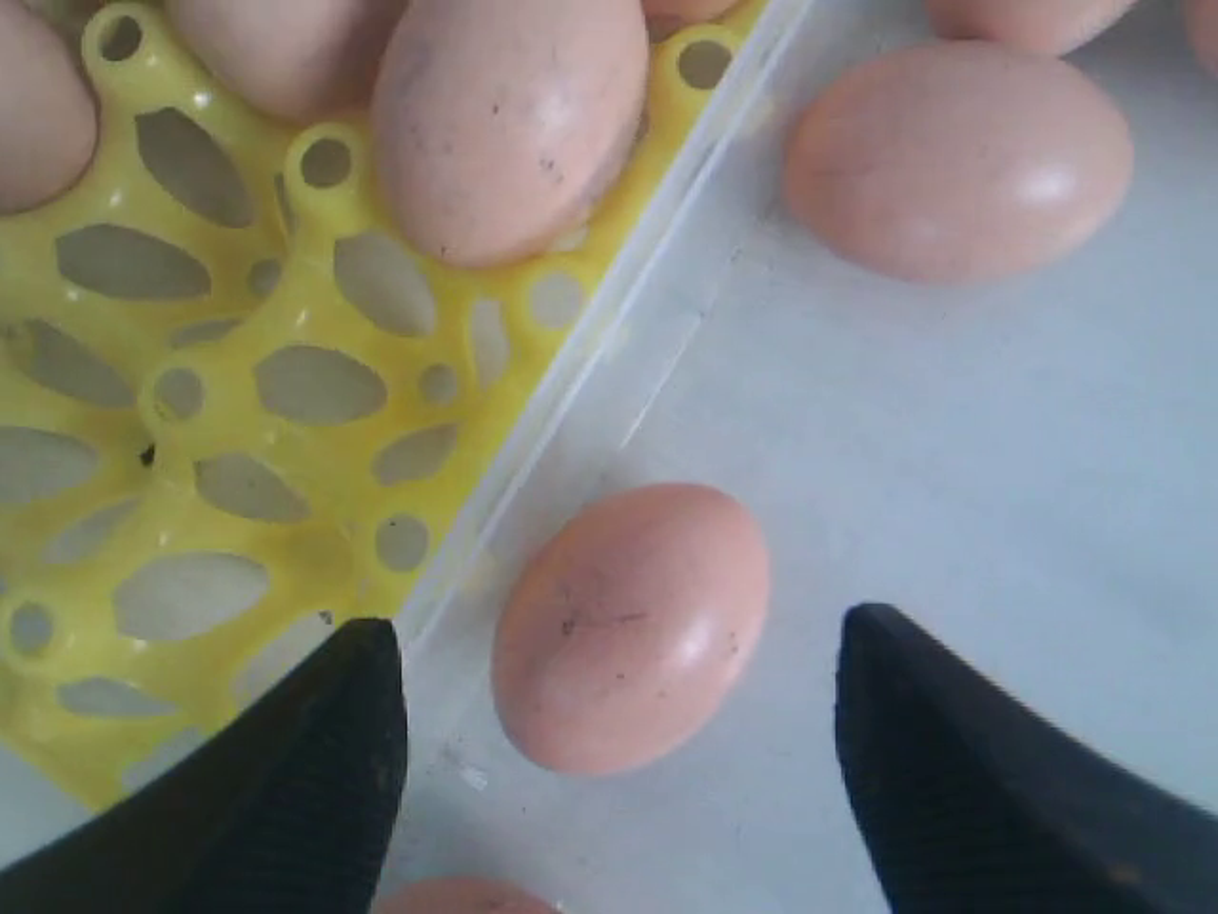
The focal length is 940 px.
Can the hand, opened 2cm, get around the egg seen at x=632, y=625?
No.

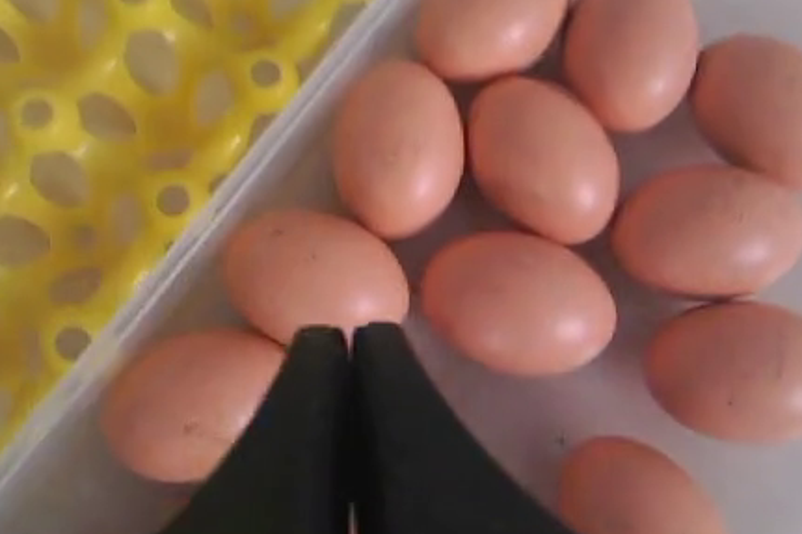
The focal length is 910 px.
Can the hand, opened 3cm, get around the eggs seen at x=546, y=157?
No.

